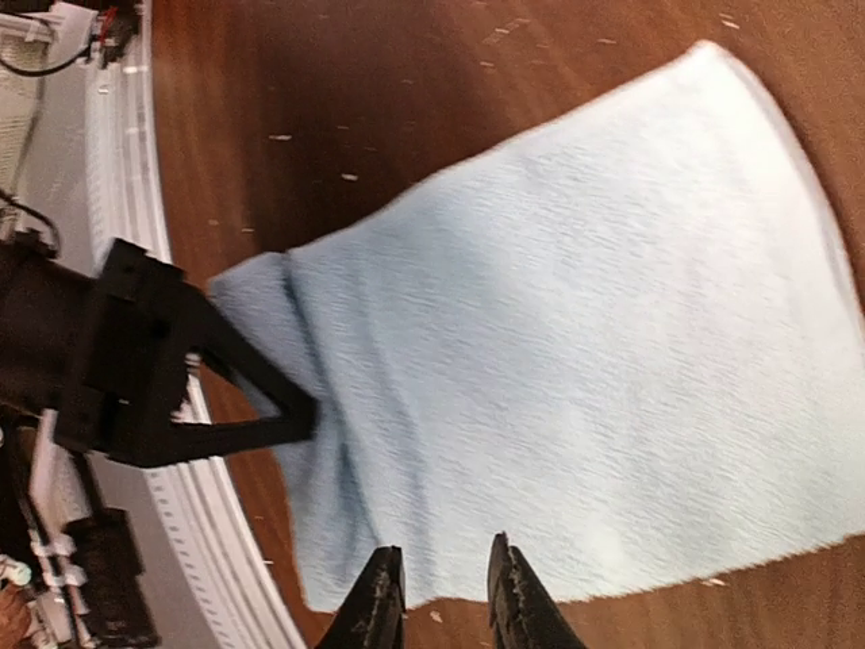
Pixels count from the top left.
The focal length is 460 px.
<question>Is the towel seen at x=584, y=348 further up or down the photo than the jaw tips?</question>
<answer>Up.</answer>
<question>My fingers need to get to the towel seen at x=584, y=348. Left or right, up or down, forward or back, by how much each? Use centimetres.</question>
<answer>4.4cm right, 2.3cm up, 6.2cm forward.</answer>
